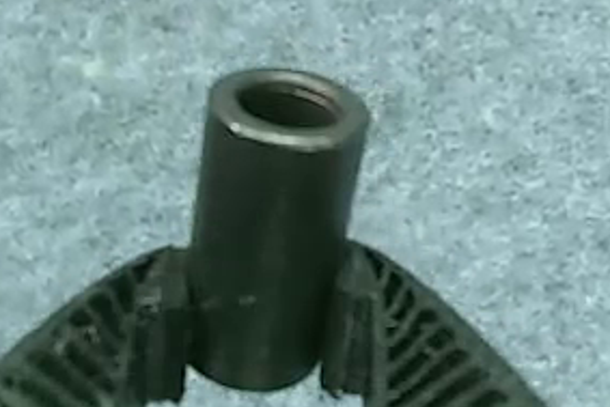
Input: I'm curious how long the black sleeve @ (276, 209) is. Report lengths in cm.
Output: 3.9 cm
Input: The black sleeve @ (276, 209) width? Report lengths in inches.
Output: 0.7 in
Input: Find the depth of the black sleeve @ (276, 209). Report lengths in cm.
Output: 10.6 cm
